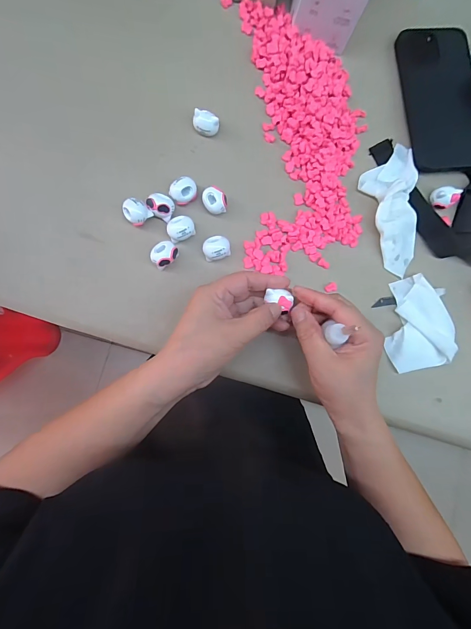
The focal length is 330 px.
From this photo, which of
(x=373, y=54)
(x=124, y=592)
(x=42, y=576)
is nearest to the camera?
(x=42, y=576)

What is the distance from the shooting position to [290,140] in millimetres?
345

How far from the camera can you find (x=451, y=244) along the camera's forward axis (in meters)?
0.349

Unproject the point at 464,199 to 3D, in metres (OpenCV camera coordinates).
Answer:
(0.250, -0.125, 0.362)

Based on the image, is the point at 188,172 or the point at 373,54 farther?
the point at 373,54

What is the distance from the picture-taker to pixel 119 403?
271 millimetres

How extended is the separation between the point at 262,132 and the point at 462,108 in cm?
21.5

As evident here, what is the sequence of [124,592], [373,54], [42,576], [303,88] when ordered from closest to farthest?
[42,576]
[124,592]
[303,88]
[373,54]

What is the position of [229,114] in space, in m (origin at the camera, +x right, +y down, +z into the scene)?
(-0.007, -0.209, 0.347)

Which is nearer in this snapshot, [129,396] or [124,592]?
[129,396]

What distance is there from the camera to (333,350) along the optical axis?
275 mm

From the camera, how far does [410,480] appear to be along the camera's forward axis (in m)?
0.296

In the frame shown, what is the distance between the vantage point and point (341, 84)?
34.4cm

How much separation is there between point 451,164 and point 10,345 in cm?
96.3

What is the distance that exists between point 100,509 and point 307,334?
252 millimetres

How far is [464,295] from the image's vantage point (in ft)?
1.166

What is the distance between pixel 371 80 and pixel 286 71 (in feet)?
0.346

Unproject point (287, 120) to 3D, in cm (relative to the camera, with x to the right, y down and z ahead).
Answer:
(5.3, -20.0, 34.2)

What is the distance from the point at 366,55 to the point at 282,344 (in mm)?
340

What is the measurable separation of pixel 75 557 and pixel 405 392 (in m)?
0.346

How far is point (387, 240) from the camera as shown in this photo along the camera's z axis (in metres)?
0.337

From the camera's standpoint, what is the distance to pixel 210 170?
0.338 m

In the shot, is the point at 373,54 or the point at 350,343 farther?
the point at 373,54
